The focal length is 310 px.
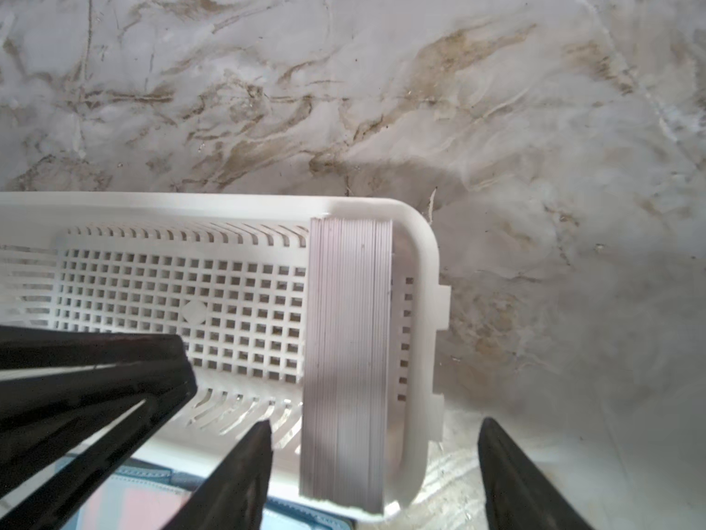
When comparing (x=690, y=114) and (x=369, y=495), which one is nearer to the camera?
(x=369, y=495)

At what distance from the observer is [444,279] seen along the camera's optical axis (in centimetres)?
14.5

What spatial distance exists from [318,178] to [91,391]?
121mm

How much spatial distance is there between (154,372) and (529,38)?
0.667 feet

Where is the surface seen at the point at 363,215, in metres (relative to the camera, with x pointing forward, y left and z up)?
(0.106, -0.004, 0.016)

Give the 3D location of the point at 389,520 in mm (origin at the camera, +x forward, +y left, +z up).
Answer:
(145, -18, -111)

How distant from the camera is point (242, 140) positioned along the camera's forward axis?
7.35 inches

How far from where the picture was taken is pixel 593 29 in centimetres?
13.2

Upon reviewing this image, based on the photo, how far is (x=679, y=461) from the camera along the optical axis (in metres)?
0.11

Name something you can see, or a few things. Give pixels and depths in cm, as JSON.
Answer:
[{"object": "basket", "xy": [178, 205], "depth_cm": 14.4}]

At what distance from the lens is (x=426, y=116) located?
15.3 centimetres

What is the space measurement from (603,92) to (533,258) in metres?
0.07

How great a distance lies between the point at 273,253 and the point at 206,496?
0.380ft

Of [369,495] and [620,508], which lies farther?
[620,508]

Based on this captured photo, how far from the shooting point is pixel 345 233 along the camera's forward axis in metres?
0.10

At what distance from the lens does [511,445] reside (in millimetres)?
78

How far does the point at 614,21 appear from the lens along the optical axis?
0.13 m

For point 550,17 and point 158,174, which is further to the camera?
point 158,174
